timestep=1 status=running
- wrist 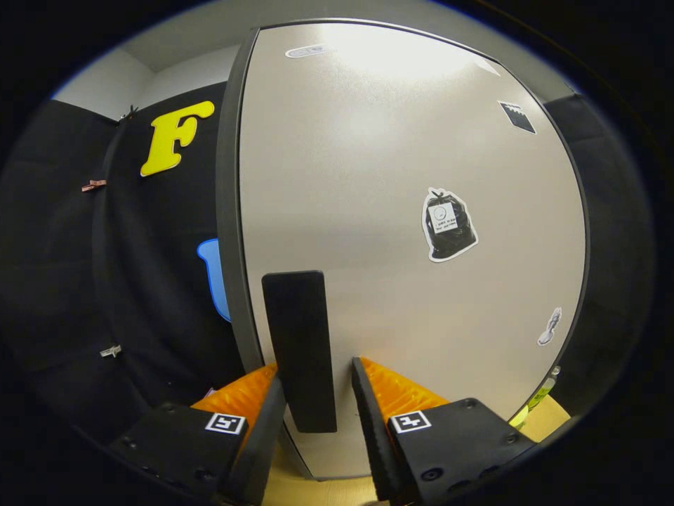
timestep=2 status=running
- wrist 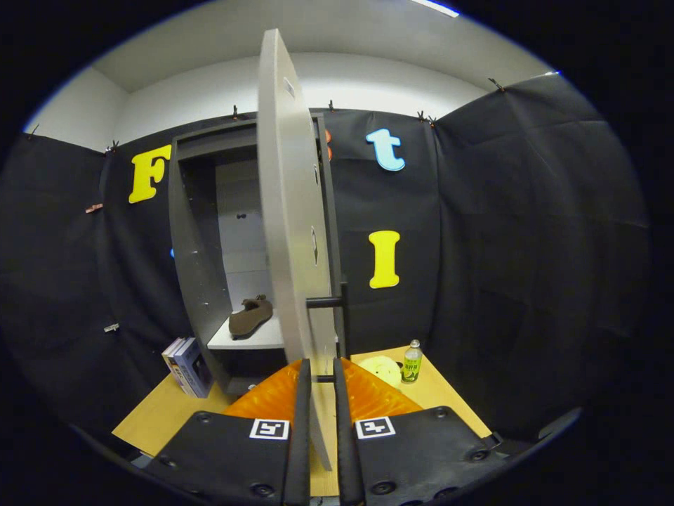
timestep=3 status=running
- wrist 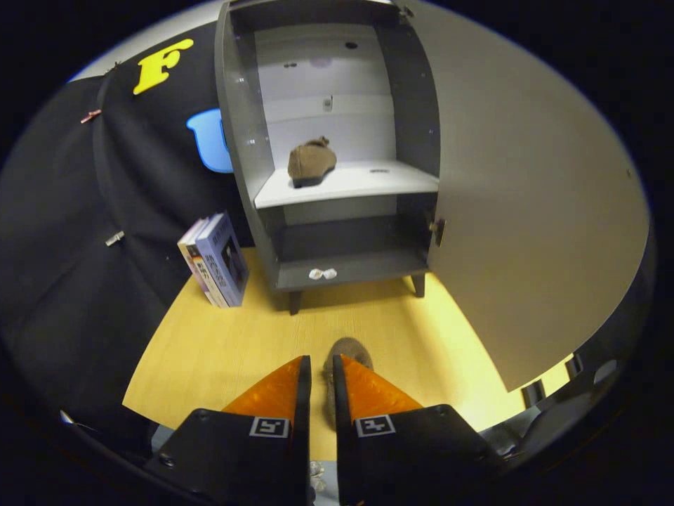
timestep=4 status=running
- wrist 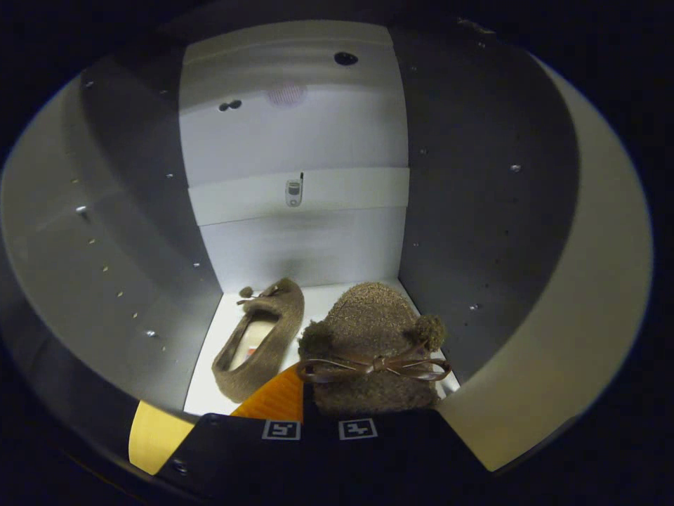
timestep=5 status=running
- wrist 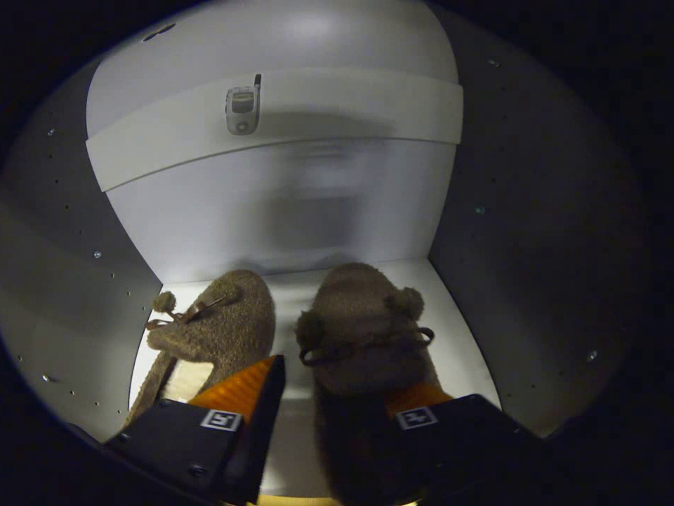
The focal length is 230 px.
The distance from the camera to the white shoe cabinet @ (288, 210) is 18.1 centimeters.
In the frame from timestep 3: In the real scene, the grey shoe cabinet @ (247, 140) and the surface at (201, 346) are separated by 53.3 centimeters, point to point.
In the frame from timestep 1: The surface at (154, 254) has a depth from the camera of 57.6 centimeters.
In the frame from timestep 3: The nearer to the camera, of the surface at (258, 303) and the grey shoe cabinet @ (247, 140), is the grey shoe cabinet @ (247, 140).
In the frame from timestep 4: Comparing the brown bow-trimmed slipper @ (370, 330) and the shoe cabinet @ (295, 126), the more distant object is the shoe cabinet.
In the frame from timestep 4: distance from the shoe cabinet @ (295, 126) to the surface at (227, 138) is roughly 9.7 centimeters
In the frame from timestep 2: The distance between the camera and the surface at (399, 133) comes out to 97.5 centimeters.
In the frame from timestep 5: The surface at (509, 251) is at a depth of 12.3 centimeters.
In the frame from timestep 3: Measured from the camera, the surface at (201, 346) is 45.0 centimeters away.
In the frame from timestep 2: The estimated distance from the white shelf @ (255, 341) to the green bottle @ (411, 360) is 48.9 centimeters.
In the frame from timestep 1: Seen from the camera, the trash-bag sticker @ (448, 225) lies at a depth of 14.6 centimeters.
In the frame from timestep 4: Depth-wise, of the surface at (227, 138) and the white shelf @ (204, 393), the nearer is the white shelf @ (204, 393).
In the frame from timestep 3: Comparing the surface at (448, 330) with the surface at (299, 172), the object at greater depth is the surface at (448, 330).
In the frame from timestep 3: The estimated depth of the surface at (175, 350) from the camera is 42.6 centimeters.
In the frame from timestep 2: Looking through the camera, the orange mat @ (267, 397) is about 8.3 centimeters away.
